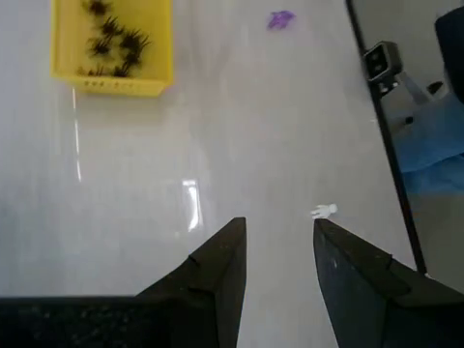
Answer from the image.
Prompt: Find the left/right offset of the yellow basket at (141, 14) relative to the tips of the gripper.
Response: About 5.8 inches to the left.

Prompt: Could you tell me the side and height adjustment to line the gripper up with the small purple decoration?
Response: Correction is 1.3 inches to the right and 4.8 inches up.

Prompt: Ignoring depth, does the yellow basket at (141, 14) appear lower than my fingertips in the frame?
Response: No.

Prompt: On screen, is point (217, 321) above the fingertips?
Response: No.

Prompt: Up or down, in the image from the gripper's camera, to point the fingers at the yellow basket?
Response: Up.

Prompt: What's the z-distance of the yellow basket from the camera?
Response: About 15.0 inches.

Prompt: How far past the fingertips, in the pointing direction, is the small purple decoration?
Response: Roughly 16.0 inches ahead of the tips.

